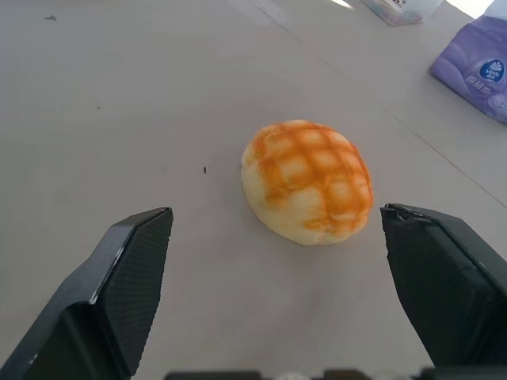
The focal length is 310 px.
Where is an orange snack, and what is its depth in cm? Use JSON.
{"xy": [305, 177], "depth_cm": 18.5}
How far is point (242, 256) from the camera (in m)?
0.187
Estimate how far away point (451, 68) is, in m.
0.373
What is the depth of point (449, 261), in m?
0.066
